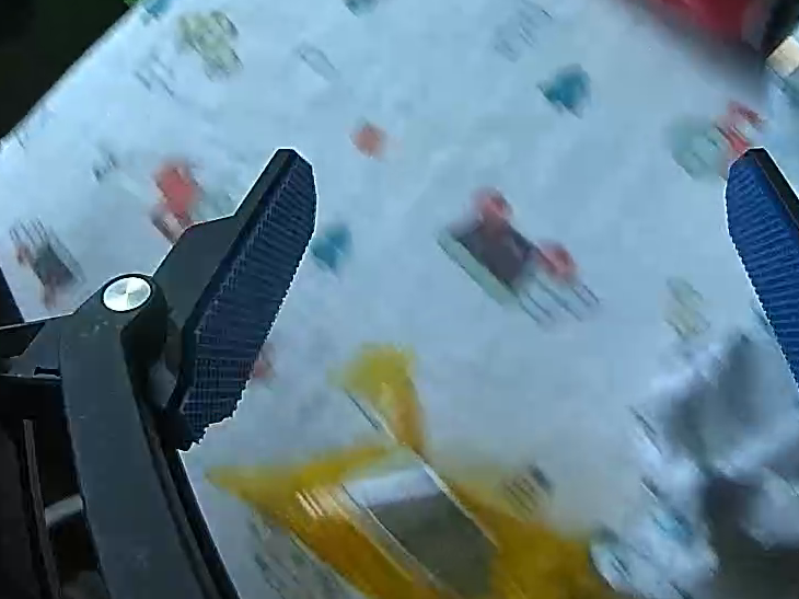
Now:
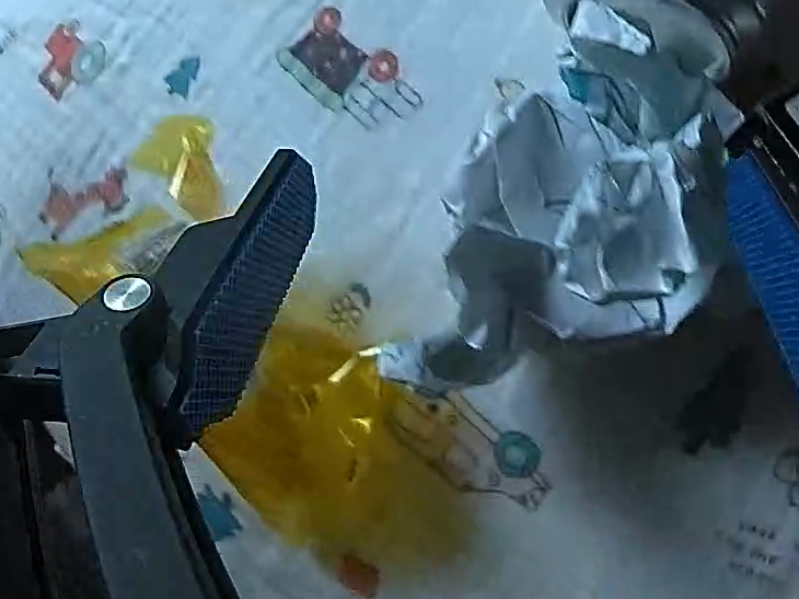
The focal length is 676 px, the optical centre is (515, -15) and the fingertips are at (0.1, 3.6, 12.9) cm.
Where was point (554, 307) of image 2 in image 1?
[757, 524]
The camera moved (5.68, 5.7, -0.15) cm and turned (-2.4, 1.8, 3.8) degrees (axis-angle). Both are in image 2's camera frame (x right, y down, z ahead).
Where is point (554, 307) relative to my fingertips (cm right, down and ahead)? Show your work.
In image 1: (757, 524)
Lens distortion: too large to triangulate
Depth ≈ 12.7 cm
Right of the camera ≈ 0.8 cm
Down from the camera ≈ 6.6 cm
Offset = (right, down, depth) - fingertips = (0.8, 6.6, 12.7) - (0.1, 3.6, 12.9) = (0.7, 3.0, -0.2) cm
Is that point where the fingertips would close? no
